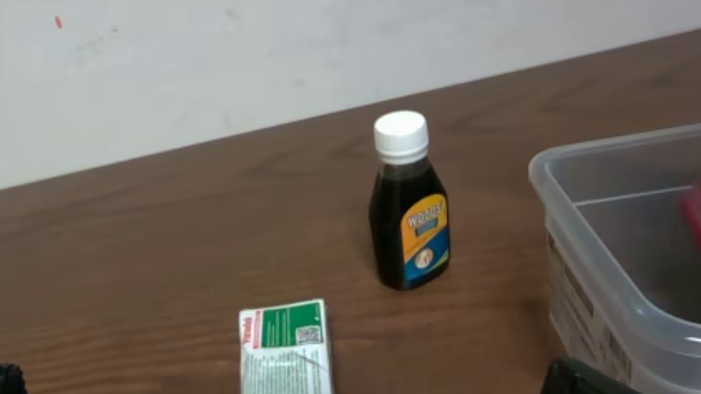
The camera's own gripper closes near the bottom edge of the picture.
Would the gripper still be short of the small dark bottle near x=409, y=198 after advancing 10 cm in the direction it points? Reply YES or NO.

YES

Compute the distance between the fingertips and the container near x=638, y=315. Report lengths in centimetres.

14.7 cm

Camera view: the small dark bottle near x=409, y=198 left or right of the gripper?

right

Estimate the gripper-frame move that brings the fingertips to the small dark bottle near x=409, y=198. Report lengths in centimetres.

8.1 cm right, 6.7 cm down, 21.2 cm forward

